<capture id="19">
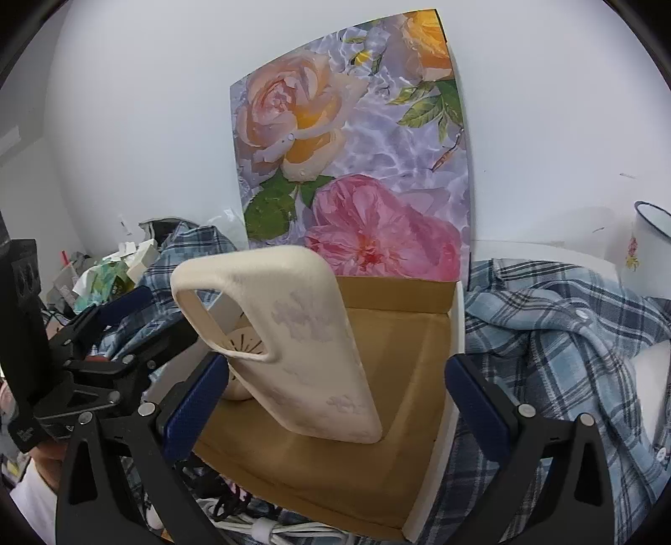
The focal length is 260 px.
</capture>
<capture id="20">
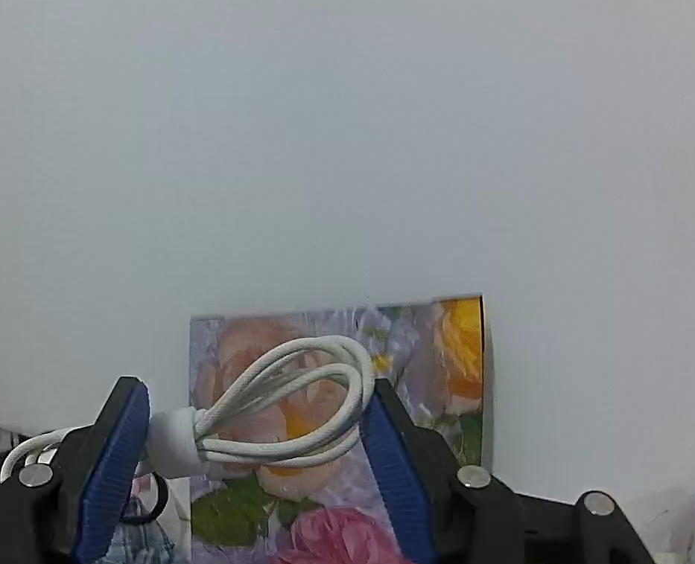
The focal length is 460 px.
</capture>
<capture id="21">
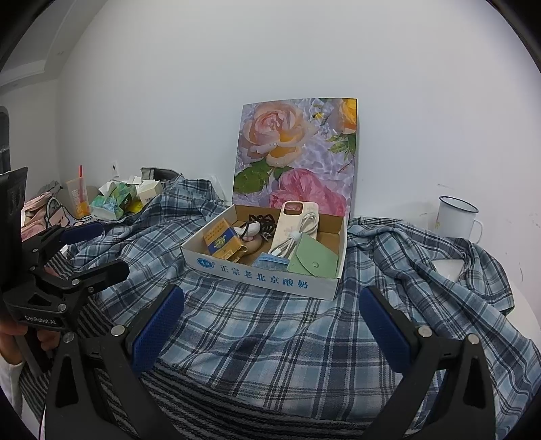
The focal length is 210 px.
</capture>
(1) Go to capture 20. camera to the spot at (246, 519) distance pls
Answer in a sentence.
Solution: From the lens, the spot at (246, 519) is about 40.7 centimetres away.
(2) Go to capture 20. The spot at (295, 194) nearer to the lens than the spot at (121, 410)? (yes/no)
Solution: no
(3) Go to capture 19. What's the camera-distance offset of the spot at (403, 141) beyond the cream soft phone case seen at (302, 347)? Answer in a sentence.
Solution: Seen from the camera, the spot at (403, 141) lies further off than the cream soft phone case seen at (302, 347) by about 11.2 centimetres.
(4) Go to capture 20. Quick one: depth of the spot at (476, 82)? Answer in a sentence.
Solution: The spot at (476, 82) has a depth from the camera of 37.5 centimetres.
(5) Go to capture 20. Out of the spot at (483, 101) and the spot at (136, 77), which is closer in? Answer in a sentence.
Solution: Between the spot at (483, 101) and the spot at (136, 77), the lens is nearest to the spot at (483, 101).
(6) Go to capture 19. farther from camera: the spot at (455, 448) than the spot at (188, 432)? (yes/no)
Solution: yes
